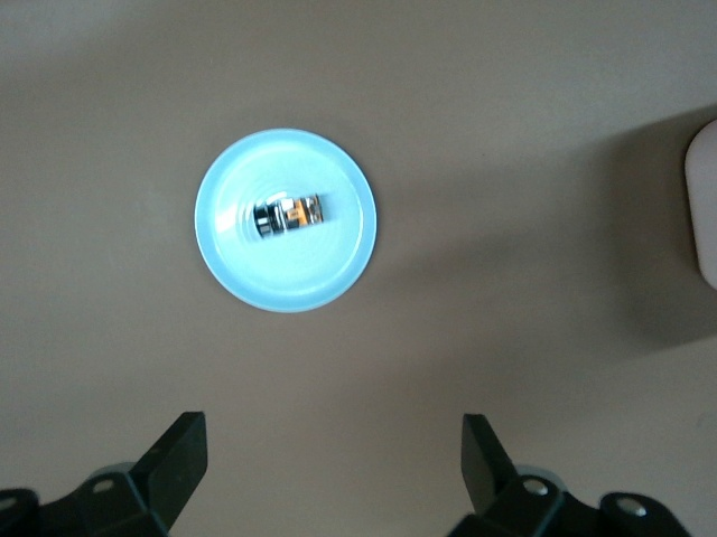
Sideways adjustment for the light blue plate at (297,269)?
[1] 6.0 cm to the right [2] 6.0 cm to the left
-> 2
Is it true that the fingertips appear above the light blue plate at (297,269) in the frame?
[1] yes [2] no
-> 2
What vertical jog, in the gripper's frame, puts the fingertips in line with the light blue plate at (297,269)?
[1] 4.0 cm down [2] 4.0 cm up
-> 2
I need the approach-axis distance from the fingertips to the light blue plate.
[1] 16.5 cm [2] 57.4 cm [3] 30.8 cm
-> 3
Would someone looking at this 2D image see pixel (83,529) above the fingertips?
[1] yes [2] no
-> 2
